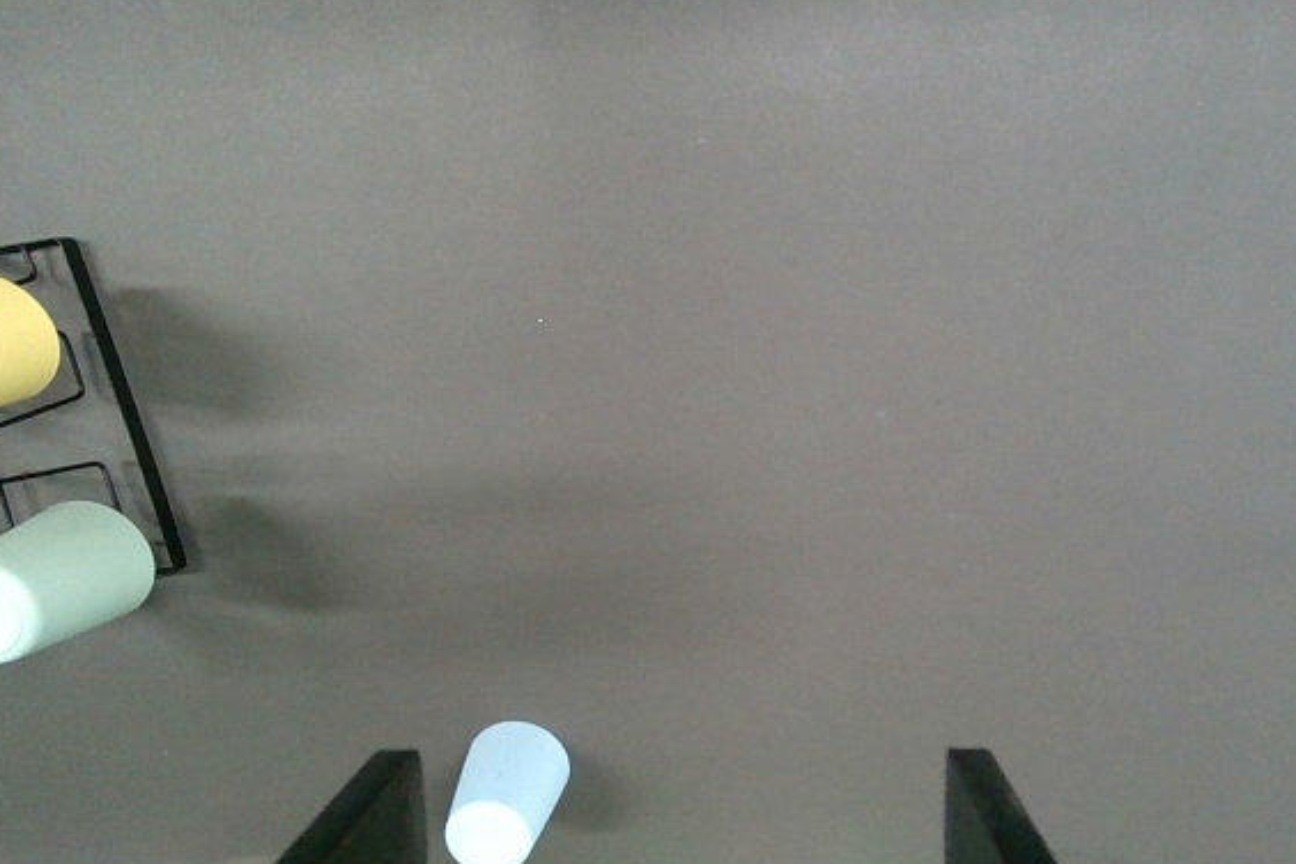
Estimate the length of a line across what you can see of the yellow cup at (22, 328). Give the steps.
Physical size ~ 6.1 cm
Endpoints: (22, 288), (22, 398)
Apparent size = 398 - 288 = 110 px
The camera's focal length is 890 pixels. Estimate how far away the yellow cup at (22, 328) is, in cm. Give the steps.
Distance from the camera = focal length * physical size / apparent size = 890 * 6.1 / 110 = 49.4 cm
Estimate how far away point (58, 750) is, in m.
0.661
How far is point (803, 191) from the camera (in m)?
0.538
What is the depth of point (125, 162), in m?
0.538
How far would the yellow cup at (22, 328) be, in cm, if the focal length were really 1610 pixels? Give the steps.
Distance from the camera = focal length * physical size / apparent size = 1610 * 6.1 / 110 = 89.3 cm
